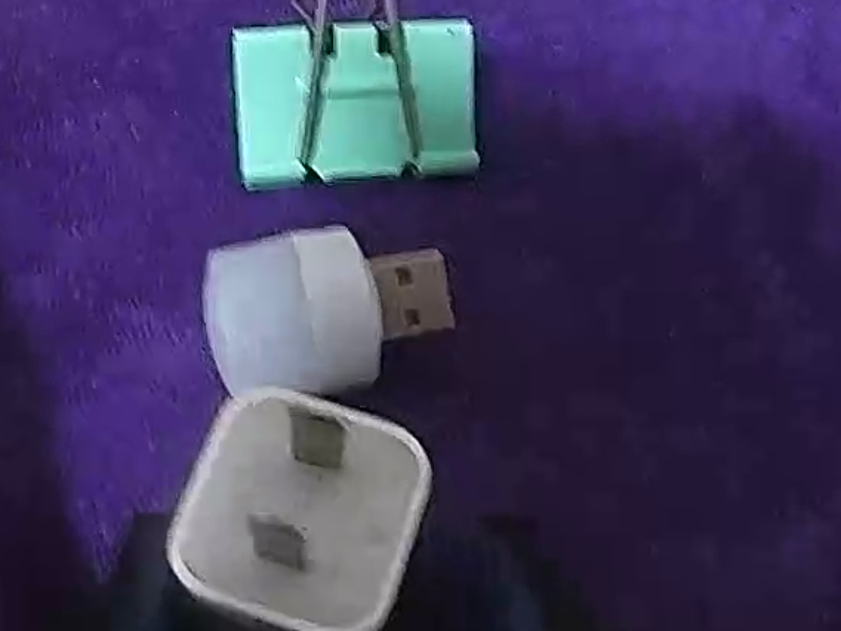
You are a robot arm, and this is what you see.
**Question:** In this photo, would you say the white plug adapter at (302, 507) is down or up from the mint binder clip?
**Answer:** down

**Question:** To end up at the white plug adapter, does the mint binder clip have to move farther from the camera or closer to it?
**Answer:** closer

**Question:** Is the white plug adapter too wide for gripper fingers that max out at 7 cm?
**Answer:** nope

